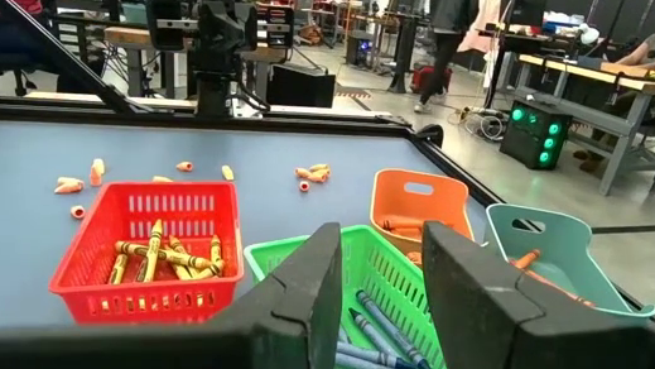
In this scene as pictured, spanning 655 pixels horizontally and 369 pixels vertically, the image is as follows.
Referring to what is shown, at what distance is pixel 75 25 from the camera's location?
1.862m

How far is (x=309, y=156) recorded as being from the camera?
25.79 inches

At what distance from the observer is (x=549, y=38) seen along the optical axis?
3.511 metres

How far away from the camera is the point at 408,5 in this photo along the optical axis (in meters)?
4.864

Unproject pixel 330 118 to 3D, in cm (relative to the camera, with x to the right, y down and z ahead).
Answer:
(0.6, -13.3, 81.9)

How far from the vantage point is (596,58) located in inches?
129.88

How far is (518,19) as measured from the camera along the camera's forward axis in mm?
4171

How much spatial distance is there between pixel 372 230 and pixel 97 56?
2.048 m

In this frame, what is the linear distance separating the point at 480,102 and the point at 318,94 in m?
3.431

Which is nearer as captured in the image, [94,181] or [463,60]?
[94,181]

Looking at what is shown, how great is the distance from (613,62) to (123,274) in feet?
13.166

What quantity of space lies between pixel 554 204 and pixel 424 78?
87.23 inches

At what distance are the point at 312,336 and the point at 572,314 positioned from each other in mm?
39

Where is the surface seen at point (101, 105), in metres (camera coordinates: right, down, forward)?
(-0.384, -0.135, 0.704)

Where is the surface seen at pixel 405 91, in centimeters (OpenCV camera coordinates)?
(97.6, -115.3, 504.8)

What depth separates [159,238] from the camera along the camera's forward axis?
0.367 metres

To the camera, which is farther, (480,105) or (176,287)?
(480,105)

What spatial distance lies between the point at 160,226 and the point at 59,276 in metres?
0.131

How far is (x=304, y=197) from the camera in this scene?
1.701 feet

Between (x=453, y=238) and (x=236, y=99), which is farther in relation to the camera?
(x=236, y=99)

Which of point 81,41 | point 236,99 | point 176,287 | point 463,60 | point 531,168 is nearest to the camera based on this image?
point 176,287

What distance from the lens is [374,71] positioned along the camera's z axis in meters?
5.189

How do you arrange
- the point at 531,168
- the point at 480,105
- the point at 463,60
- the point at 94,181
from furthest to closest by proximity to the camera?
the point at 463,60
the point at 480,105
the point at 531,168
the point at 94,181
